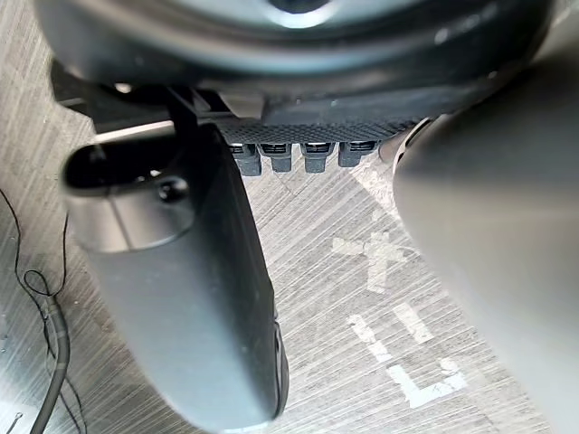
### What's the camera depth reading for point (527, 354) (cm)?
11.2 centimeters

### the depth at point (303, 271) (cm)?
71.7 centimeters

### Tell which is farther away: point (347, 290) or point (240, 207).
Point (347, 290)

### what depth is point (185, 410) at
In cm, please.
6.7 centimeters

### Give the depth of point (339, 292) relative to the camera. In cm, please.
70.2 centimeters

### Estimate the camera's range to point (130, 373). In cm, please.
106.2 centimeters

